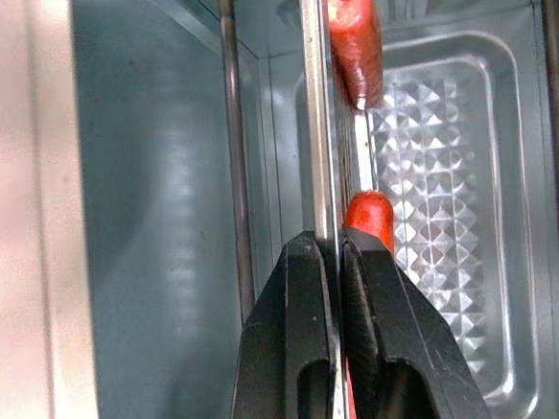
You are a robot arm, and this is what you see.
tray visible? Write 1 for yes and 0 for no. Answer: 1
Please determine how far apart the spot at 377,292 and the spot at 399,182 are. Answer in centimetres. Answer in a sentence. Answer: The estimated distance from the spot at 399,182 to the spot at 377,292 is 22.0 cm.
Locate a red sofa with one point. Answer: I'd need a view that shows the red sofa, and this one doesn't.
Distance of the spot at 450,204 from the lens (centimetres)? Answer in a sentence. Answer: From the lens, the spot at 450,204 is about 27.6 cm away.
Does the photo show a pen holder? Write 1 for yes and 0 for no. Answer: 0
